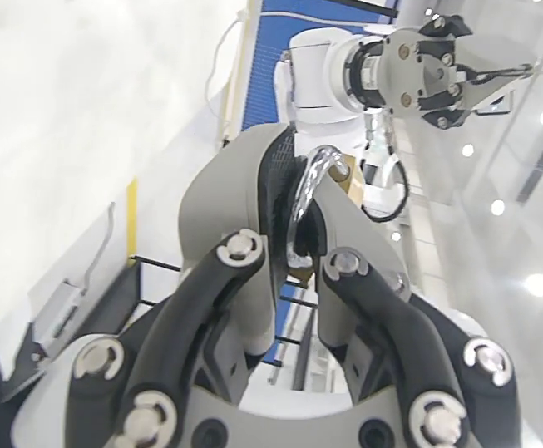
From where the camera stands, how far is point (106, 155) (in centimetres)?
35.5

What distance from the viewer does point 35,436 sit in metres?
0.459

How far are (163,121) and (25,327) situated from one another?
0.728m

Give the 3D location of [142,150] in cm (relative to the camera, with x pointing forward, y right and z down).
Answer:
(43.2, -13.9, -8.0)

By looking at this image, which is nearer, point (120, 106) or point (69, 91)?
point (69, 91)

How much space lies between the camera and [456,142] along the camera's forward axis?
867.1 centimetres

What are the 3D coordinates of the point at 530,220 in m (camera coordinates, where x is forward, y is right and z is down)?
(7.004, 4.771, -0.025)

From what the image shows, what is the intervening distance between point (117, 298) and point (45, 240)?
210.0 cm

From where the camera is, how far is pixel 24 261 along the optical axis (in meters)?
0.297

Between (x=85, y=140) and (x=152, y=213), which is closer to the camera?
(x=85, y=140)

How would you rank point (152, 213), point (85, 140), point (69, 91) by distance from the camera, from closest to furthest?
point (69, 91), point (85, 140), point (152, 213)

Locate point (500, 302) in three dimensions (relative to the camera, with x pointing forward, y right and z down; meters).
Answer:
(7.598, 4.422, 1.549)

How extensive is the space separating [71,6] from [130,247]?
232.6cm

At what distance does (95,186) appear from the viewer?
13.98 inches

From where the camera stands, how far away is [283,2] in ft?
9.651

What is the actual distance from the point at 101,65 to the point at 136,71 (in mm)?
63

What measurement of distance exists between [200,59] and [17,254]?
33.5cm

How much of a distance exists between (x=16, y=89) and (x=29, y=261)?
0.453 feet

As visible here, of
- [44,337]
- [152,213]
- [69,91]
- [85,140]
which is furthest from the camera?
[152,213]

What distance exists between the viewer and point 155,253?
2.880 m

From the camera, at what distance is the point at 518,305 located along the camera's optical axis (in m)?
7.202

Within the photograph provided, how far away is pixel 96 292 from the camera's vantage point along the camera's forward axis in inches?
82.36
